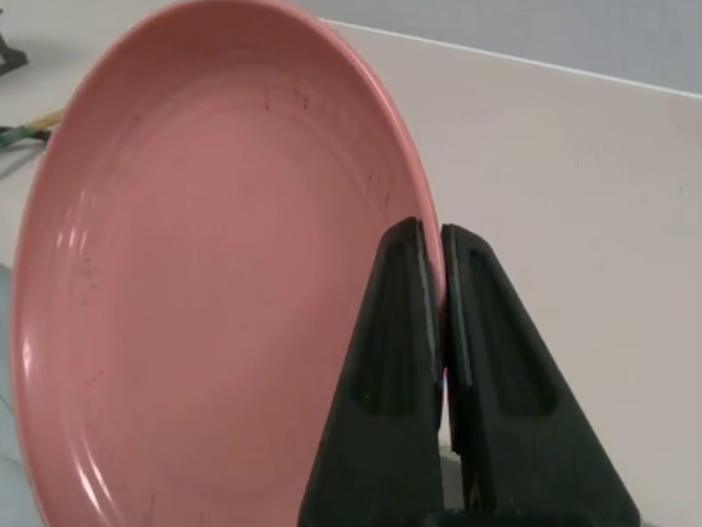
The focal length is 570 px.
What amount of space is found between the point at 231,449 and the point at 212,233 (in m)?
0.07

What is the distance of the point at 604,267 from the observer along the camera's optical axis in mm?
462

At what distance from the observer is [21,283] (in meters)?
0.22

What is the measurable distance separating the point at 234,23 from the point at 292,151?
41 mm

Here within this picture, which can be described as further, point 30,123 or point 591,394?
point 30,123

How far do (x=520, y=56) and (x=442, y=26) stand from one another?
0.11 metres

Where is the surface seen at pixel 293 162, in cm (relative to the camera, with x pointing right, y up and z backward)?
(-1.7, 3.1, -17.4)

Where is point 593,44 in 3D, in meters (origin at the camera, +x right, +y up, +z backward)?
(0.284, 0.257, -0.641)

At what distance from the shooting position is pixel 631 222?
0.50 metres

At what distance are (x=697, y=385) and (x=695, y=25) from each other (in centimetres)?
42.0

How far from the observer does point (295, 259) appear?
0.17m

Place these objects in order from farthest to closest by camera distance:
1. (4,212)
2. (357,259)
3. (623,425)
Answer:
(4,212) > (623,425) > (357,259)

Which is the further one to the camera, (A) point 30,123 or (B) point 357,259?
(A) point 30,123

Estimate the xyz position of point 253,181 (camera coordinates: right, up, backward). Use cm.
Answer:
(-3.1, 2.6, -18.4)

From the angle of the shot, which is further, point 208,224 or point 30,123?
point 30,123

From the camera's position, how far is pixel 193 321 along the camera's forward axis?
197 millimetres

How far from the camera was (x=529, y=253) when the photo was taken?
47.9cm

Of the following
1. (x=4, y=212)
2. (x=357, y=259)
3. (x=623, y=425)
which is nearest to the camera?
(x=357, y=259)

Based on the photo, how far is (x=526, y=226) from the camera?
0.51 m

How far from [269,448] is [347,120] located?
9.9cm

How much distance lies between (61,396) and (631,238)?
0.45 metres

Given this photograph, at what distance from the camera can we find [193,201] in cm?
19.9

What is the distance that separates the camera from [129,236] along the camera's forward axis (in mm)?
215
